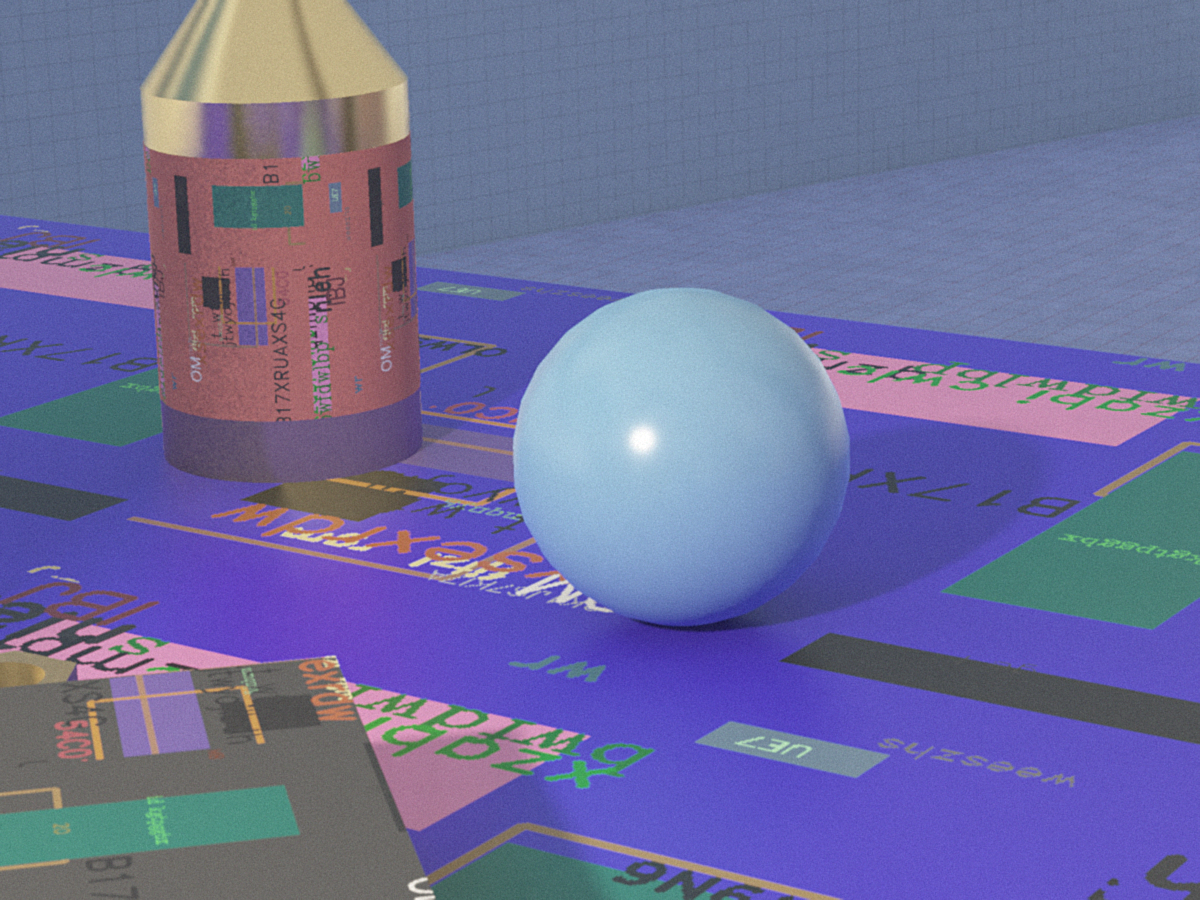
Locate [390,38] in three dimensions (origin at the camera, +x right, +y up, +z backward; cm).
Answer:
(-27.8, 54.5, -399.3)

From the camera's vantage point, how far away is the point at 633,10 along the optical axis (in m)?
4.242

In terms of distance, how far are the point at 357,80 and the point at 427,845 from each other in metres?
0.248

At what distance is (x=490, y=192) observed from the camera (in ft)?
13.607

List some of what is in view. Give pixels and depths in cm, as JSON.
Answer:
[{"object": "ball", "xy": [681, 456], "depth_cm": 56.3}]

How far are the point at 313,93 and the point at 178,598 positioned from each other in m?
0.129

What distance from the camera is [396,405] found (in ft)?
2.351

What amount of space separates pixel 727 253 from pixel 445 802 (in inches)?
140.41

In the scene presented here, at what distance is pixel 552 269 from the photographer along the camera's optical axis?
3.988 meters

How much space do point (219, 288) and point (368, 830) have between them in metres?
0.294

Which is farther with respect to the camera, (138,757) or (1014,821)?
(1014,821)

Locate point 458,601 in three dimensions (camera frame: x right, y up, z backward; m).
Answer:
(-0.029, -0.031, -0.618)

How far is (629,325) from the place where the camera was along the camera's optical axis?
1.894 ft

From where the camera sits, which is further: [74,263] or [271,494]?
[74,263]

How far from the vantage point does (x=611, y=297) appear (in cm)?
88.8

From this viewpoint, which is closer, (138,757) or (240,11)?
(138,757)

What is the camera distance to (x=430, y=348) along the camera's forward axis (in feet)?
2.729

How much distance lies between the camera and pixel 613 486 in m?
0.567
